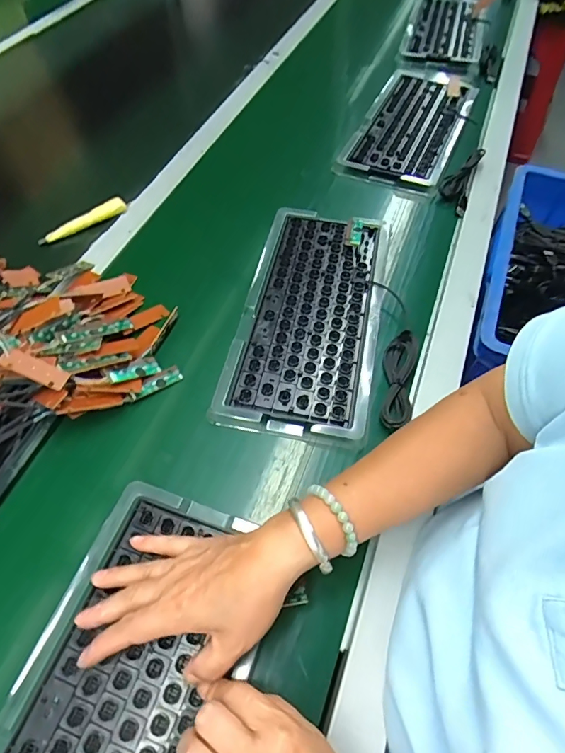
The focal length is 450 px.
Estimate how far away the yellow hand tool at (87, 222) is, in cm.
60.4
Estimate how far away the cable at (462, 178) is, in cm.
64.9
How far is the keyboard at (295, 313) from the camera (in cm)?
51.4
